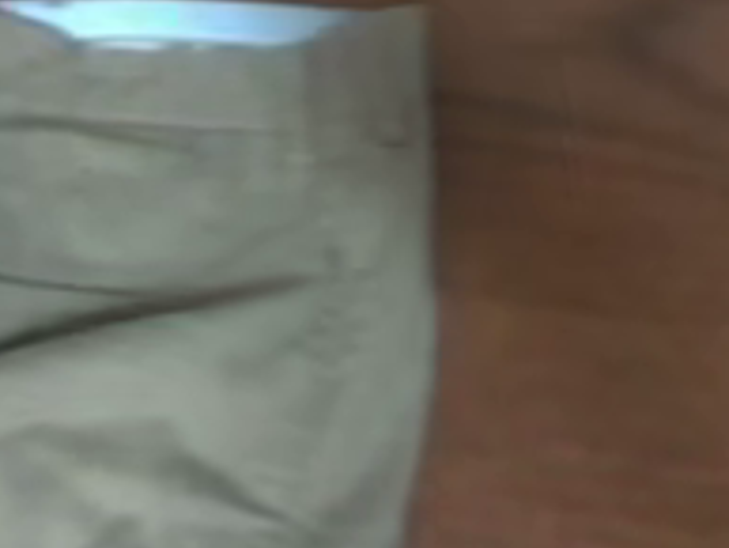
Which is closer to the camera if you compare the khaki shorts @ [35, 425] and the spot at [727, 103]? Tell me briefly.
The khaki shorts @ [35, 425] sit closer.
Of the two, the spot at [183, 103] and the spot at [28, 481], which one is farther back? Tell me briefly.
The spot at [183, 103] is farther.
Tell me the distance between the camera and the spot at [228, 289]. No need to be exact. Tell me briefly.
I'd estimate 424 millimetres.
